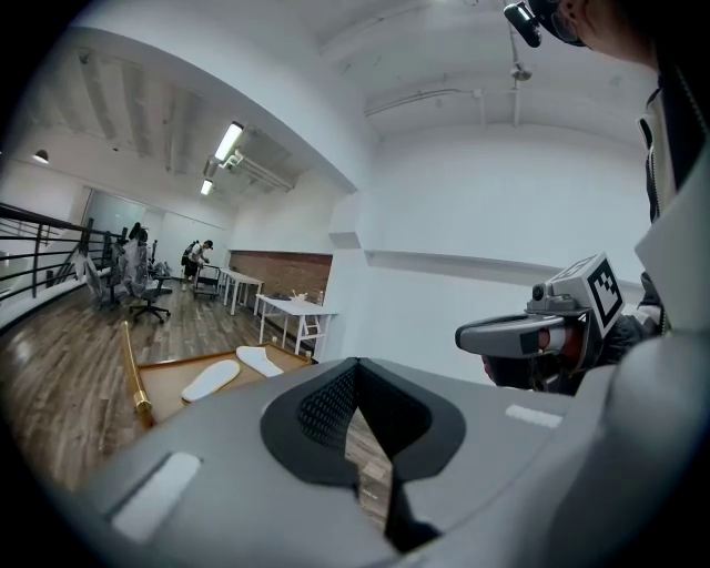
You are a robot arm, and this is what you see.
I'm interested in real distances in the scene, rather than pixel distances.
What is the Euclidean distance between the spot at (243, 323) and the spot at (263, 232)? Just about 2.05m.
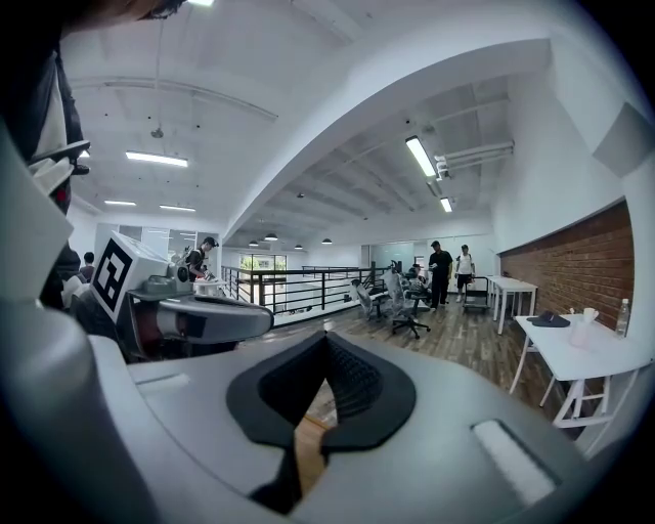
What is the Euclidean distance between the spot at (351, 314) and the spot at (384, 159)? Just about 3.56m.
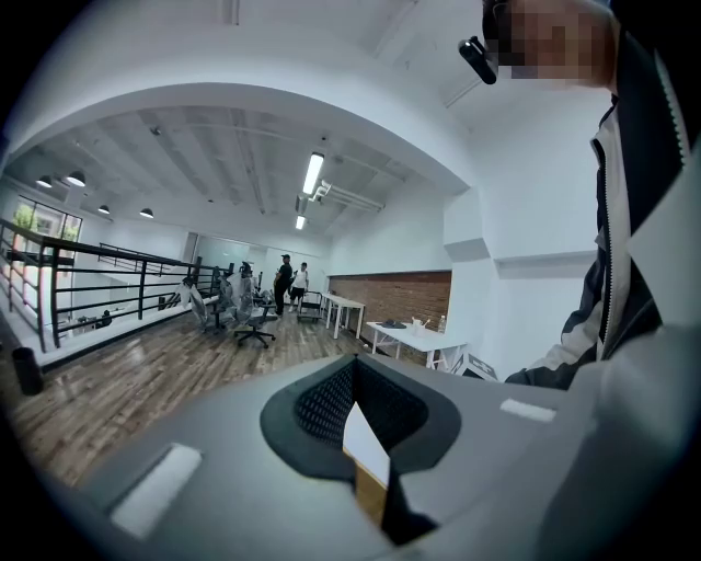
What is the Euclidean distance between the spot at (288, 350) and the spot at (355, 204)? Just about 3.00m.
